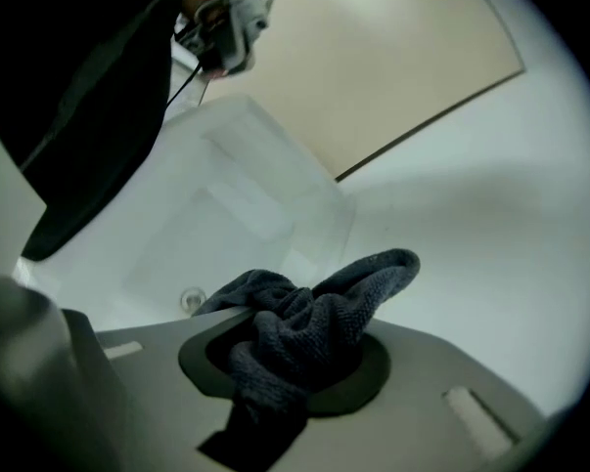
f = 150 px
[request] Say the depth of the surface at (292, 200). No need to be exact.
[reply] 41 cm.
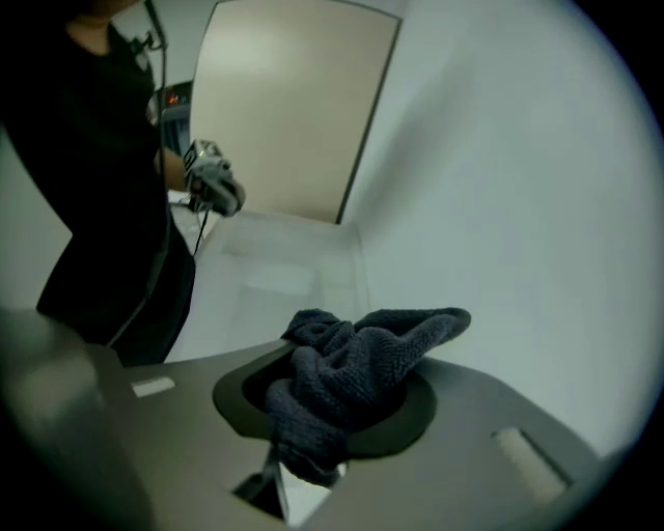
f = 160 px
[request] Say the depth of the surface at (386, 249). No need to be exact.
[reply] 38 cm.
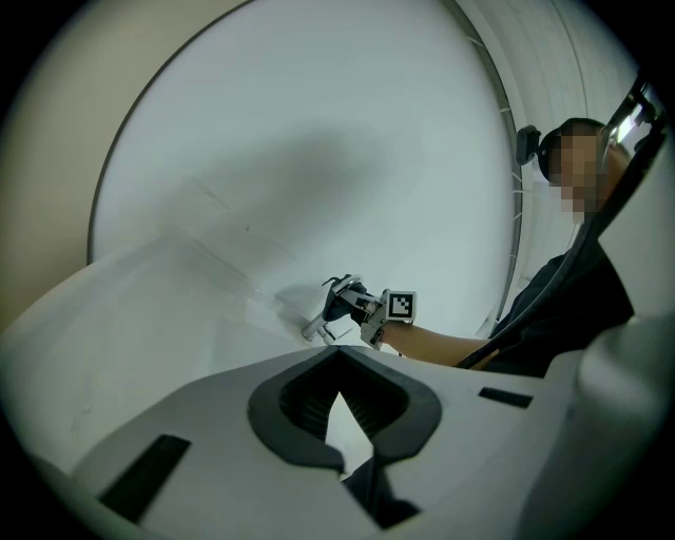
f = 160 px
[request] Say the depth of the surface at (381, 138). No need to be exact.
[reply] 41 cm.
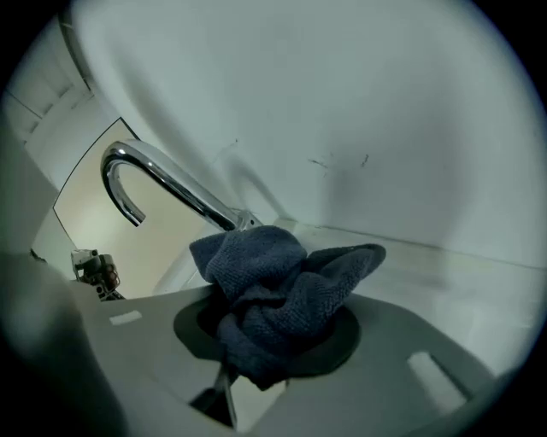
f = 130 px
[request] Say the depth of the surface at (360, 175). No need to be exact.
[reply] 8 cm.
